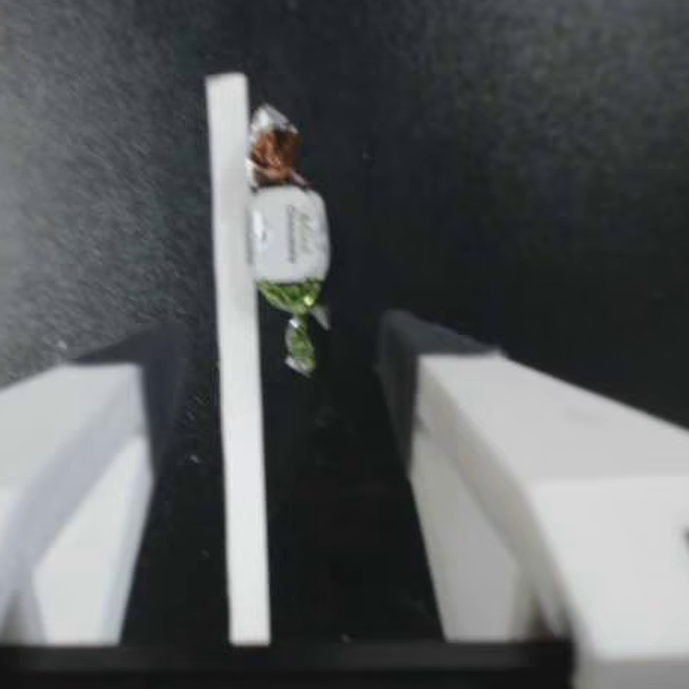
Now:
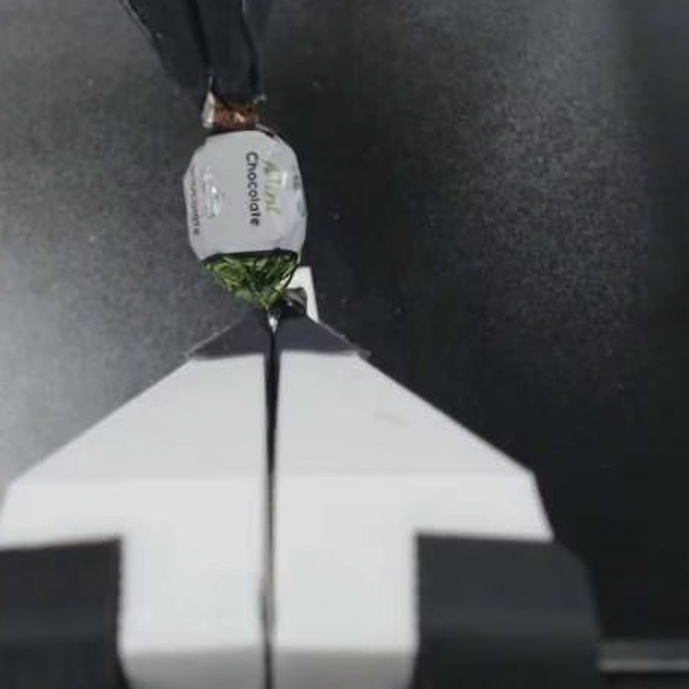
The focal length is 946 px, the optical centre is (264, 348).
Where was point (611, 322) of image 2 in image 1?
[656, 215]
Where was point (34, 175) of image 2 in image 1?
out of view
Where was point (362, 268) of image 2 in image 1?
[324, 95]
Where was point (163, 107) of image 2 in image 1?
out of view
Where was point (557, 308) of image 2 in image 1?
[588, 188]
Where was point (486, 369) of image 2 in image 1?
[479, 262]
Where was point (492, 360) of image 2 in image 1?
[489, 251]
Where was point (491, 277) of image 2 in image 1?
[504, 131]
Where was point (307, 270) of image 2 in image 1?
[245, 88]
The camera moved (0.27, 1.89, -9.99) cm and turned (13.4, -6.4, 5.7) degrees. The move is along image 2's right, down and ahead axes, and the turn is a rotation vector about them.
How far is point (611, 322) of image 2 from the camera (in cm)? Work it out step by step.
In image 1: (656, 215)
Lens distortion: small
Without the rotation = (656, 215) rotated by (-13.4, 6.4, -5.7) degrees = (777, 391)
Shift in x = 777 − 611 = 166 px
Pixels from centre = 777 − 264 = 513 px
Depth = (focal length × move right − pixels from centre × move ahead) / shift = (946 × 0.27 − 513 × (-9.99)) / 166 = (255.42 − (-5124.87)) / 166 = 5380.29 / 166 = 32.4 cm
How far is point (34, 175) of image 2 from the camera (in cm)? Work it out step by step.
In image 1: out of view, so can't triangulate
Depth by eye ≈ 36.6 cm
